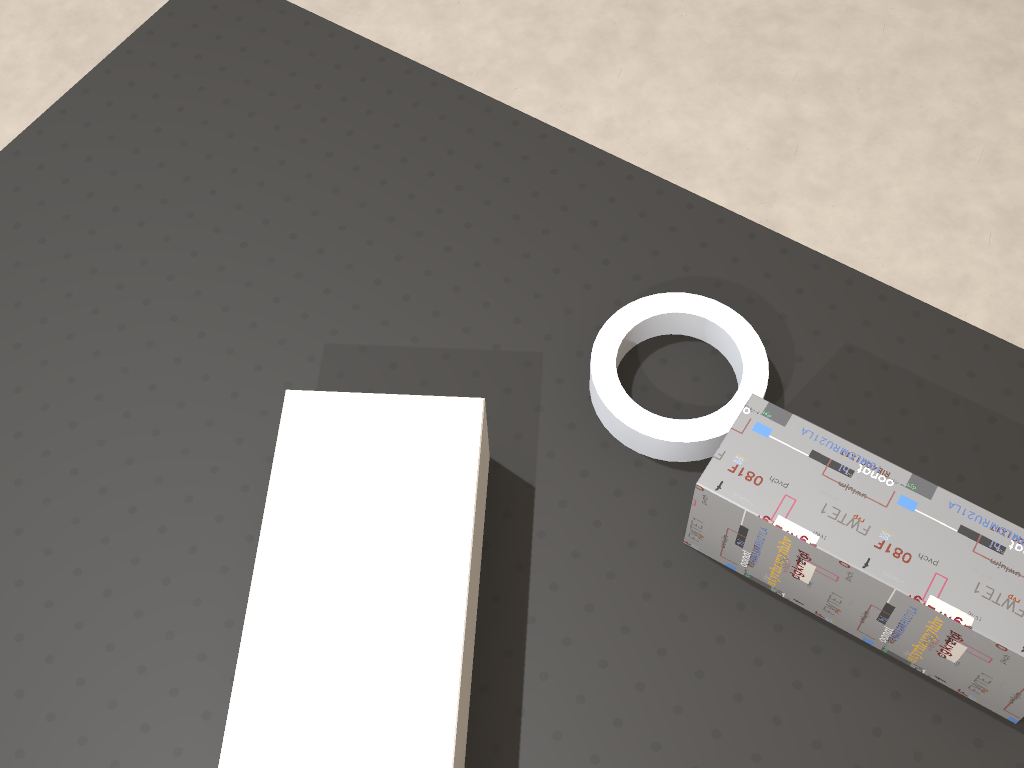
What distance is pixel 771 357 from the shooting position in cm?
81.0

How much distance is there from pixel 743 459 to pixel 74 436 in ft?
1.321

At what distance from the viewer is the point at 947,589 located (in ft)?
2.125

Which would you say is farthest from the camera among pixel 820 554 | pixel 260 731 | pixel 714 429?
pixel 714 429

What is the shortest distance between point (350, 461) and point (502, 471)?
0.110 m

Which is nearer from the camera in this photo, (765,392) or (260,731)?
(260,731)

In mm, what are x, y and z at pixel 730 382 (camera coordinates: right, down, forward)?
(135, -1, 801)

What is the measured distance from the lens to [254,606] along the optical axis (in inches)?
25.90

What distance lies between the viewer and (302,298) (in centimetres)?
84.2

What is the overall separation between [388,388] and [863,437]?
0.289 metres

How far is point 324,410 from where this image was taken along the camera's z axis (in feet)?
2.353

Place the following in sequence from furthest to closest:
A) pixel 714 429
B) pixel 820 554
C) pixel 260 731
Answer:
1. pixel 714 429
2. pixel 820 554
3. pixel 260 731

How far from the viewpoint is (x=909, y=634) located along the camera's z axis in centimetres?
67.7

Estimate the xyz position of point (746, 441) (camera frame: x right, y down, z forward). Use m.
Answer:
(0.125, 0.031, 0.694)

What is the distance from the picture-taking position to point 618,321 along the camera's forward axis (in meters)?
0.798

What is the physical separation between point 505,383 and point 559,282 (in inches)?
3.30

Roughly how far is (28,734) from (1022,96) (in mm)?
1788

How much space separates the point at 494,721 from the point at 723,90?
1513 mm

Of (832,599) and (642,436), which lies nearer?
(832,599)

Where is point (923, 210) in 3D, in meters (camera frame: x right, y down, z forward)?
(0.598, -0.252, 1.891)

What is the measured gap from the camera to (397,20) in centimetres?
212.2

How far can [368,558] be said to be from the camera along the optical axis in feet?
2.198

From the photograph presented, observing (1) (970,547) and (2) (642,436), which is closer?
(1) (970,547)
